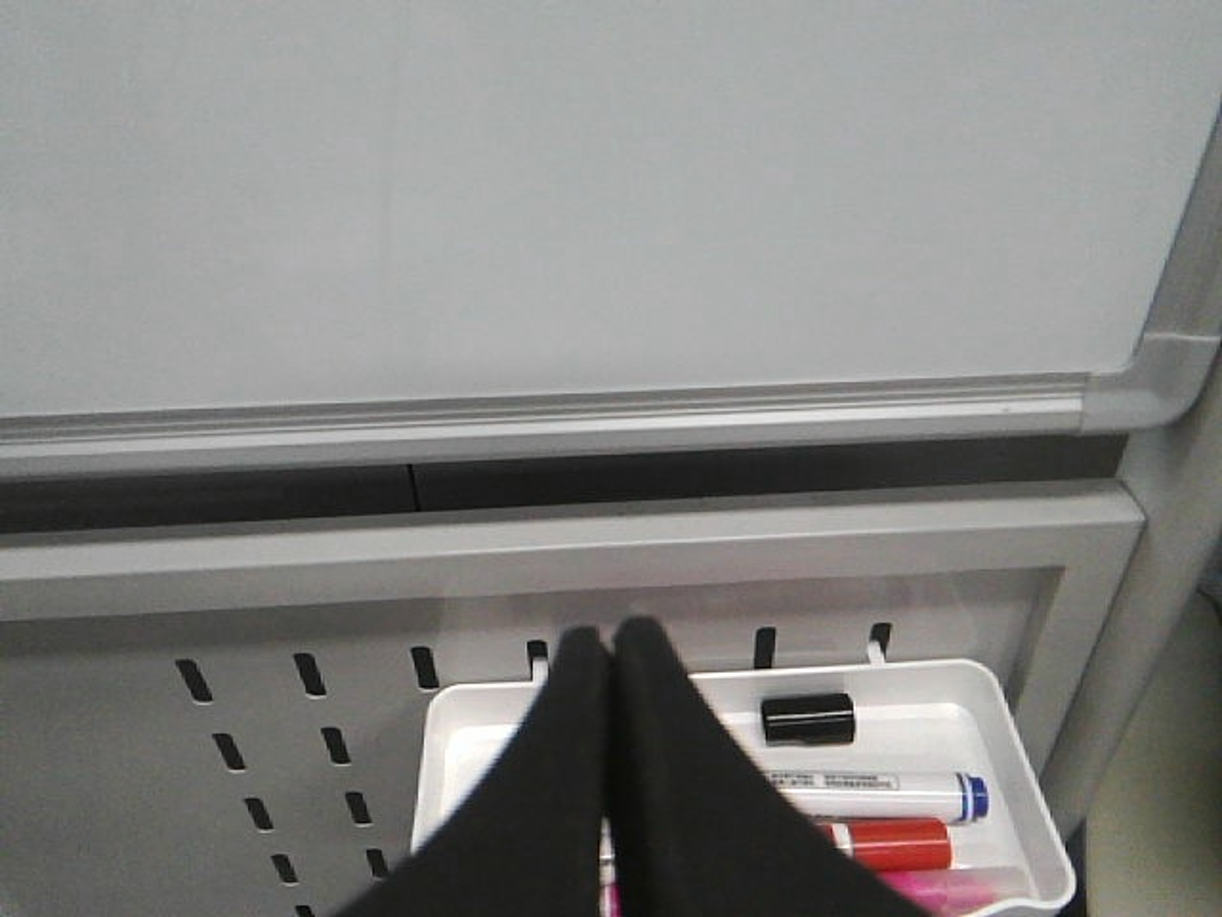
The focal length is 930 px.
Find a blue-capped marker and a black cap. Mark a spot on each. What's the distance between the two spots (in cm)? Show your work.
Blue-capped marker: pixel (879, 786), depth ≈ 31.0 cm
Black cap: pixel (806, 719), depth ≈ 32.8 cm
Difference across the image ≈ 2.6 cm
Depth difference = 32.8 - 31.0 = 1.8 cm
Total distance = sqrt(difference across the image^2 + depth difference^2) = sqrt(2.6^2 + 1.8^2) = 3.2 cm
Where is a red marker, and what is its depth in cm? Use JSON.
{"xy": [883, 843], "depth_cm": 29.4}
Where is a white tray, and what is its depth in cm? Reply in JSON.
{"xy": [955, 686], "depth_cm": 33.4}
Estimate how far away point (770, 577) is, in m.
0.297
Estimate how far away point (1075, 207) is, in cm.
23.5
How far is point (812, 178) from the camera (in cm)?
22.4
